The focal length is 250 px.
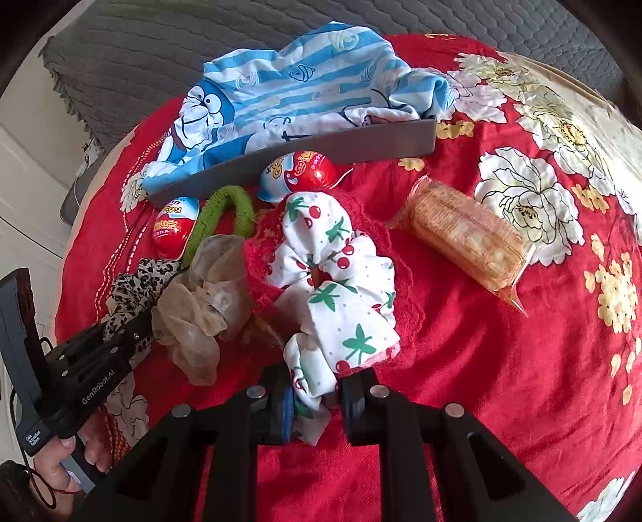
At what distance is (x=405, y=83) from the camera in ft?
0.45

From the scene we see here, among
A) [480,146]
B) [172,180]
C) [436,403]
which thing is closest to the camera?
[436,403]

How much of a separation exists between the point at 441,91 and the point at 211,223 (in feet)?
0.70

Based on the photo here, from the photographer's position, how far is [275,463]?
0.389 ft

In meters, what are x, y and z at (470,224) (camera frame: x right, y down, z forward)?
(0.084, -0.031, 0.116)

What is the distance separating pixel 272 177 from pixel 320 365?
0.12 metres

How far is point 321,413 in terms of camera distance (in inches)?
3.48

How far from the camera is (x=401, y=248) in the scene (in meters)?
0.14

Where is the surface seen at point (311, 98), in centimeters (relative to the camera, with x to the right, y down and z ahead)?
(-0.8, -21.4, 23.3)

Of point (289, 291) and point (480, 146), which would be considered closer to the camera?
point (289, 291)

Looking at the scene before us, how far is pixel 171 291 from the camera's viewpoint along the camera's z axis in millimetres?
125

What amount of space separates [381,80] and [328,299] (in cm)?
20.3

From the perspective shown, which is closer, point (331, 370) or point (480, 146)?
point (331, 370)

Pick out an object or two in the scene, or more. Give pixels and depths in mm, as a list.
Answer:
- cherry scrunchie (337, 289): 95 mm

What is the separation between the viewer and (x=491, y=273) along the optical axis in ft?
0.35

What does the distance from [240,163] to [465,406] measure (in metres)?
0.23

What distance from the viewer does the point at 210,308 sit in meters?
0.12

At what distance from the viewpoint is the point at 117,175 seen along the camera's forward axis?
0.995 ft
